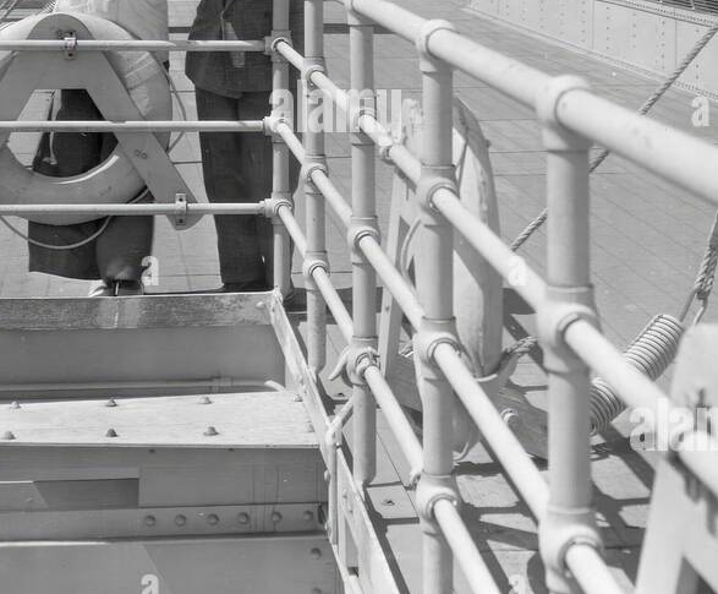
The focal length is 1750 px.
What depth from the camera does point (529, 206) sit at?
6646 mm

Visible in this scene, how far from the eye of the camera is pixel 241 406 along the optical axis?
5.04 metres

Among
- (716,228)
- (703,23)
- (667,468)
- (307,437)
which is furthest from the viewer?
(703,23)

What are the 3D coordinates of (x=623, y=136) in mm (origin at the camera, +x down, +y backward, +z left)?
(-155, -1691, -255)

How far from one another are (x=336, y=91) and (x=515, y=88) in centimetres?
160

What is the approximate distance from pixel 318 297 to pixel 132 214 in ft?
4.43

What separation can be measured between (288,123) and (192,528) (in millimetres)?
1211

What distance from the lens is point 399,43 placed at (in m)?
12.8

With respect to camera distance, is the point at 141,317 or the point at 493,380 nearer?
the point at 493,380

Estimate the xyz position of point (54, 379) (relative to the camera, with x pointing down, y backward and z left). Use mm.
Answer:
(264, -5697, 986)

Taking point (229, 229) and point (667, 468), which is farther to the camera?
point (229, 229)

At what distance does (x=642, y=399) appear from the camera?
5.38 ft

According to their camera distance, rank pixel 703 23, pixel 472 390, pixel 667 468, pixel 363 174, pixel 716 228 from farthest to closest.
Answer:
pixel 703 23, pixel 363 174, pixel 716 228, pixel 472 390, pixel 667 468

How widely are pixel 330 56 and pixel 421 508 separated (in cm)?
928

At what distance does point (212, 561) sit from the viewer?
4.81 m

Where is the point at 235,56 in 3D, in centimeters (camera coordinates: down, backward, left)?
(-75, -547, 39)

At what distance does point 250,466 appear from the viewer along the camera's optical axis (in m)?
4.68

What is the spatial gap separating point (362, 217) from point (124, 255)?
235 cm

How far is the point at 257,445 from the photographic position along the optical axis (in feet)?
15.2

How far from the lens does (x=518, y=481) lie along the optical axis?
2.22 meters

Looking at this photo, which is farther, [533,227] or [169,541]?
[169,541]

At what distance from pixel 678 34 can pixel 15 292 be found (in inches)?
214

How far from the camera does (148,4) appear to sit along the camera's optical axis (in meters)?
5.69
